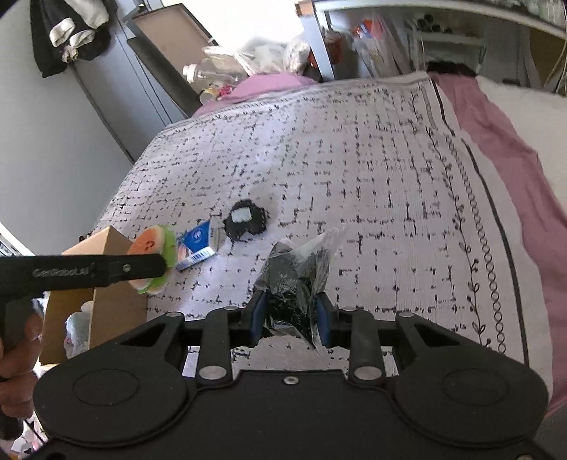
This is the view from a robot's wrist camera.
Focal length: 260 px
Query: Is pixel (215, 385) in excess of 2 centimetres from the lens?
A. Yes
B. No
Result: A.
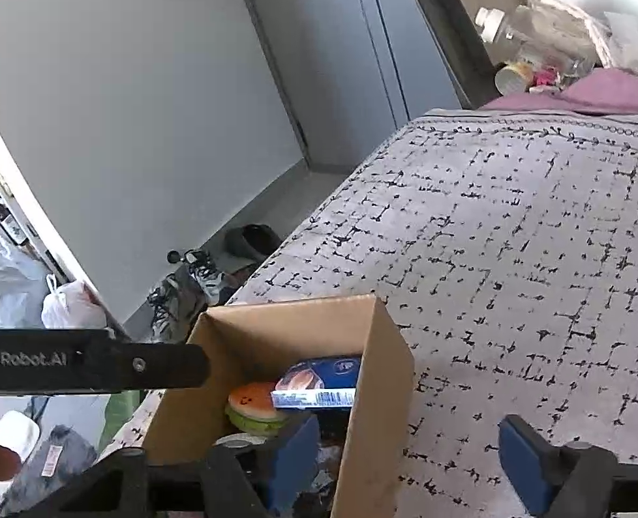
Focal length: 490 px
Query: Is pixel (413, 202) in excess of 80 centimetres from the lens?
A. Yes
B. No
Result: B.
